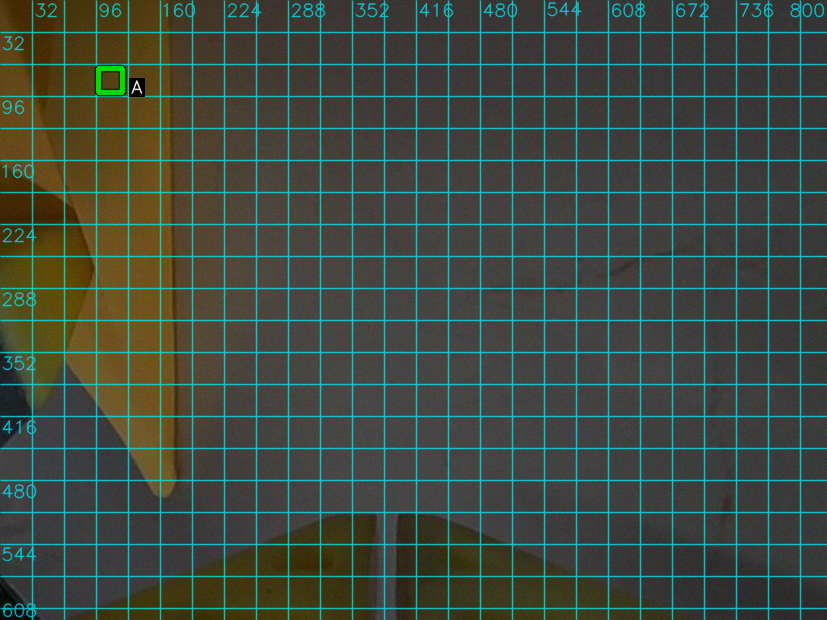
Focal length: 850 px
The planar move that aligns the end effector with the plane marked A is 0.057 meters left and 0.026 meters up.
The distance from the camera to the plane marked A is 0.174 meters.
